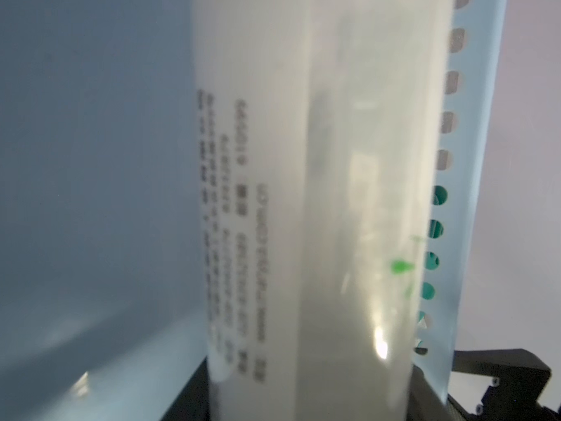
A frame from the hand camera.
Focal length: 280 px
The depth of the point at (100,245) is 8.8 cm.
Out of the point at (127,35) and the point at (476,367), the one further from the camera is the point at (476,367).
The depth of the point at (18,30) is 6.8 cm.
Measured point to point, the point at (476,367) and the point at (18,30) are 21.8 cm apart.
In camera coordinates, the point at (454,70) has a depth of 10.2 cm.
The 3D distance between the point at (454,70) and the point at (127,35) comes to 11.4 cm.
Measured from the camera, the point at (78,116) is 7.9 cm away.
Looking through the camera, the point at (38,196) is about 7.6 cm away.
